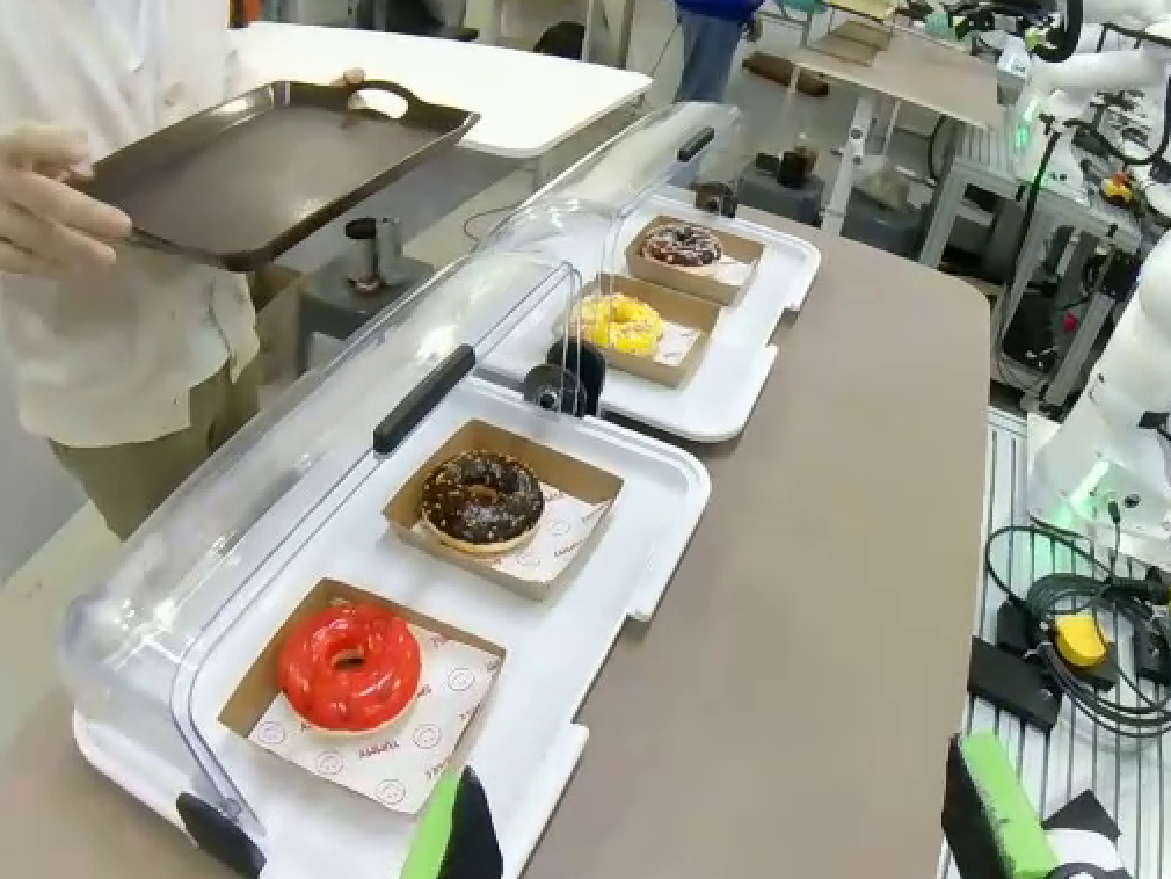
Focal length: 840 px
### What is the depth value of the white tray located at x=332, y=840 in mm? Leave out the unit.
446

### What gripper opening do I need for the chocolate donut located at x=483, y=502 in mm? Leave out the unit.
92

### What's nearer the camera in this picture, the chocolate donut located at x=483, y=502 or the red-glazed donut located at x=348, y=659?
red-glazed donut

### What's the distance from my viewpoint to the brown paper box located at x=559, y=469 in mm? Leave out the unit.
667

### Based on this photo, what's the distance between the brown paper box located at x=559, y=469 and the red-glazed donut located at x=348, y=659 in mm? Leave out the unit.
239

